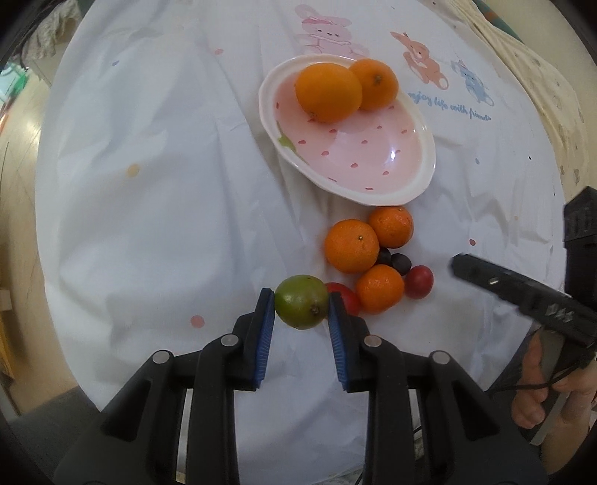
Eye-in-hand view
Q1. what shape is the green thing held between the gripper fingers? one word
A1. Round

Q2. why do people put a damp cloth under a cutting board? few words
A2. To stop it slipping

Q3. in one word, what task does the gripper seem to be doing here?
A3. Picking

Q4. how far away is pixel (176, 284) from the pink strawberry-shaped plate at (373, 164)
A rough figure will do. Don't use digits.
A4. two hundred twelve millimetres

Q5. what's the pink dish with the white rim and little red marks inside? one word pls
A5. Bowl

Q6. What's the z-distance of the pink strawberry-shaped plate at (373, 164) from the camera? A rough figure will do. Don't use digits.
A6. two hundred twenty-one millimetres

